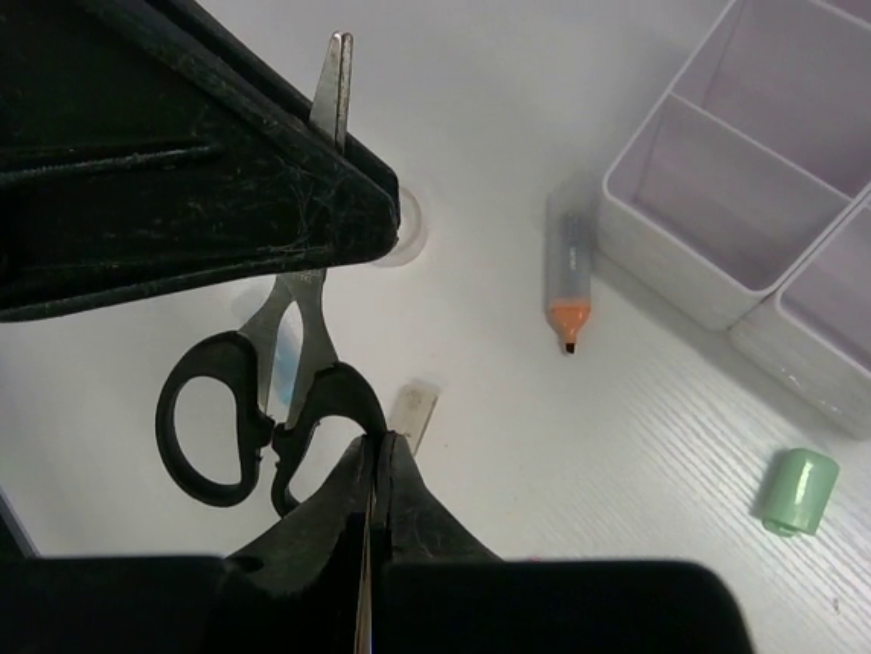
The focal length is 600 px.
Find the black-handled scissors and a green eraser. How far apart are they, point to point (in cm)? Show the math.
Black-handled scissors: at (238, 357), depth ≈ 13.6 cm
Green eraser: at (806, 476), depth ≈ 29.5 cm
Offset across the image ≈ 24.4 cm
Depth offset = 29.5 - 13.6 = 15.9 cm
Straight-line distance = sqrt(offset across the image^2 + depth offset^2) = sqrt(24.4^2 + 15.9^2) = 29.1 cm
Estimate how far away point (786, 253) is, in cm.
29.8
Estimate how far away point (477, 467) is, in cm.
34.9
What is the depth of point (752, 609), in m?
0.30
